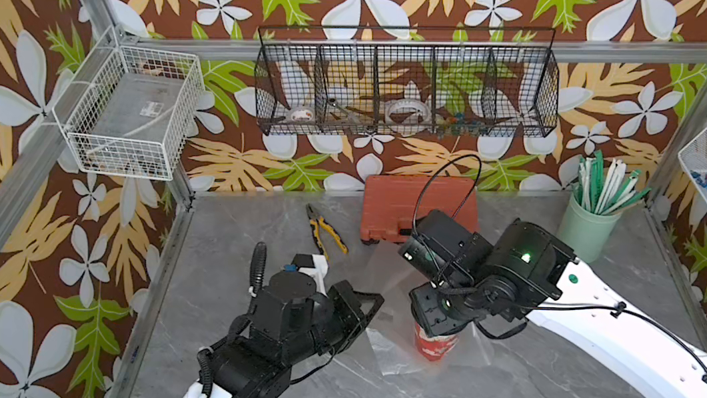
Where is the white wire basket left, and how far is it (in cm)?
(128, 111), 87.1 cm
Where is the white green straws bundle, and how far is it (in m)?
(602, 189), 1.026 m
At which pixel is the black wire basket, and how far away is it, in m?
(321, 79), 0.982 m
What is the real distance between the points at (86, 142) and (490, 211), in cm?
87.2
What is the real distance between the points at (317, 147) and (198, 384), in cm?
74.4
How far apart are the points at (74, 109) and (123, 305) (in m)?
0.410
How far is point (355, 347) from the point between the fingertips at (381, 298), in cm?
8.8
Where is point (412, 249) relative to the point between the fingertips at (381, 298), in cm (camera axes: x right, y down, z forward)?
3.9, -7.8, -23.5
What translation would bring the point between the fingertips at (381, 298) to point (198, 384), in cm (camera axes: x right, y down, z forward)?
-19.1, 6.7, -22.8
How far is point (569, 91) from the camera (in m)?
1.037
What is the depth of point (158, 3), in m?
0.901
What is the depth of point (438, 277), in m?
0.521
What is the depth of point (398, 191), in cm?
119.8
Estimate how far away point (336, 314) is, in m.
0.660
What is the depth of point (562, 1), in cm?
89.1
